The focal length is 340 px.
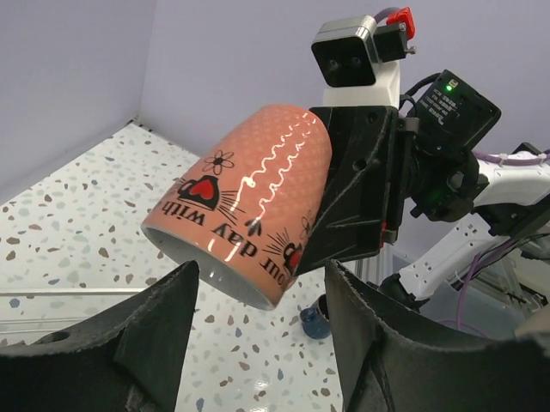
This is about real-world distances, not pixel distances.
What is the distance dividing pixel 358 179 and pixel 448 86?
0.126 m

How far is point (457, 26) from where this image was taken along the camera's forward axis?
0.649 metres

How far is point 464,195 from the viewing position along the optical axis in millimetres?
329

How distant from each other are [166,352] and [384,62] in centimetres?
22.1

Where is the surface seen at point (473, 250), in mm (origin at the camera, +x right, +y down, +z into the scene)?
(325, 70, 559)

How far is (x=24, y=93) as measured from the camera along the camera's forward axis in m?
0.554

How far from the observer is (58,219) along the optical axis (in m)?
0.621

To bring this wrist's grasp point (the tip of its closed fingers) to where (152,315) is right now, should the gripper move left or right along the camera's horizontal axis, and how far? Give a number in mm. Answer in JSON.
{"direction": "left", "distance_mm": 26}

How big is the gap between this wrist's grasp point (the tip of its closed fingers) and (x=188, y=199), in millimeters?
43

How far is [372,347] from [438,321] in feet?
2.882

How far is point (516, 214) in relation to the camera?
1.598 ft

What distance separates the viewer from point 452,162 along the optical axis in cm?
31.0

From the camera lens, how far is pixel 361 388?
0.280 feet

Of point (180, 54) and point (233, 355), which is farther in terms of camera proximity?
point (180, 54)

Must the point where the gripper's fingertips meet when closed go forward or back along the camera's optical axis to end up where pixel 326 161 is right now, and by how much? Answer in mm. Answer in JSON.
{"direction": "forward", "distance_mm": 26}

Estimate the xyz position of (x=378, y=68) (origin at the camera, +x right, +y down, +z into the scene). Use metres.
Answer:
(0.068, -0.097, 0.230)

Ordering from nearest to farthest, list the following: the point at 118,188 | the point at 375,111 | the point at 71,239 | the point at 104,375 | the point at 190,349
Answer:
the point at 104,375 < the point at 375,111 < the point at 190,349 < the point at 71,239 < the point at 118,188

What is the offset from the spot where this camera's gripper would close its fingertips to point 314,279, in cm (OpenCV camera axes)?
(8.6, 14.0, 63.0)

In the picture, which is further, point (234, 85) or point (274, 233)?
point (234, 85)

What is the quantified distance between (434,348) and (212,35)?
2.888 feet

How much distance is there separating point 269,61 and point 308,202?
72.7 cm

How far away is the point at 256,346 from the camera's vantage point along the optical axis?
60.4 centimetres

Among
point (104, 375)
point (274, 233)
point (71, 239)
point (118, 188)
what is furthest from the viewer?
point (118, 188)

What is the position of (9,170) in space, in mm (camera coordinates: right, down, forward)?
(-491, -70, 601)

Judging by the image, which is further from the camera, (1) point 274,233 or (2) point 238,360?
(2) point 238,360

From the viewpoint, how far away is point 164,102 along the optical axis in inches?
36.33
